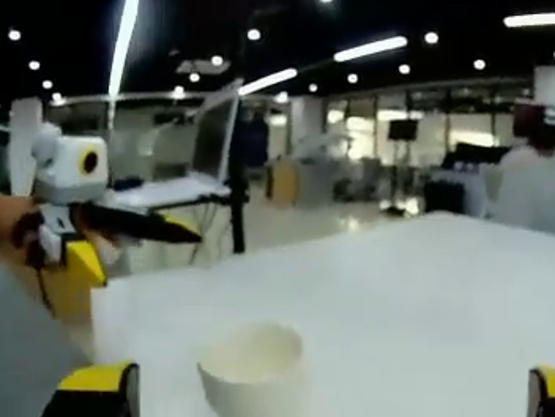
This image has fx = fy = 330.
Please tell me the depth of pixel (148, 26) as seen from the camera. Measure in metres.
It's roughly 0.818 m from the lens.

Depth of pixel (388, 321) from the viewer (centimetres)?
Estimated at 43.8 cm.

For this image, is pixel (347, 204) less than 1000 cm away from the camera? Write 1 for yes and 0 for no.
1

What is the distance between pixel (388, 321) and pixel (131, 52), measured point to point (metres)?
Somewhere around 5.418 m.

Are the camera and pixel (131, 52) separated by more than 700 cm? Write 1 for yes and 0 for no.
0

